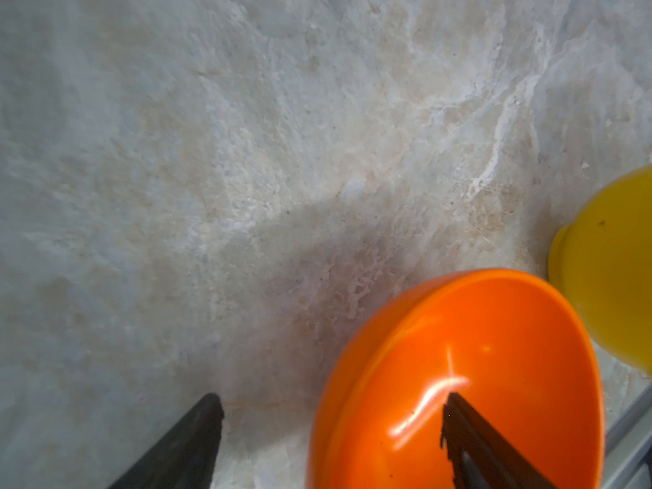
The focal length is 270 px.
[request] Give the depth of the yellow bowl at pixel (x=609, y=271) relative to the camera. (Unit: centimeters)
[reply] 12.5 centimetres
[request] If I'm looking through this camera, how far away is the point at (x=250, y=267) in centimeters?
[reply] 10.9 centimetres
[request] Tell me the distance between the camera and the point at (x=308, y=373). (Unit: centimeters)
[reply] 11.7 centimetres
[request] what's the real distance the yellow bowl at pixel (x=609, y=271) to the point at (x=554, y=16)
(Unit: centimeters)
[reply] 15.7 centimetres
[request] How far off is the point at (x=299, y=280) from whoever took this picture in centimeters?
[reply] 11.6 centimetres
